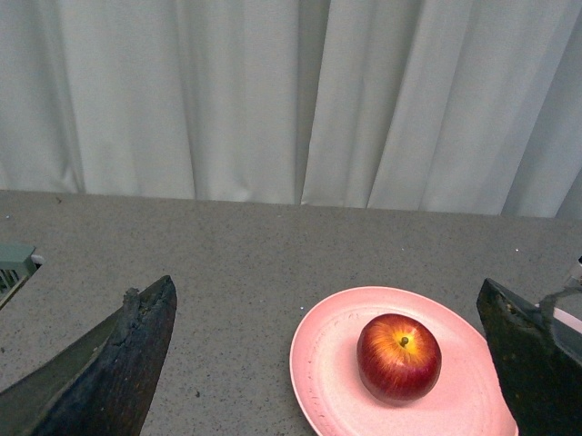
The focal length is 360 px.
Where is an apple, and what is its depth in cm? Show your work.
Position in the image: (398, 354)
Endpoints: (399, 314), (399, 404)
Apparent size = 404 - 314 = 90 px
Real size: about 8.4 cm
Distance from the camera = focal length * real size / apparent size = 360 * 8.4 / 90 = 33.6 cm
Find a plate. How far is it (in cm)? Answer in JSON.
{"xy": [464, 404], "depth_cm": 36.6}
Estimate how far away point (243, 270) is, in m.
0.533
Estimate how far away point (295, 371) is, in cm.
37.0
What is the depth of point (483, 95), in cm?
58.3
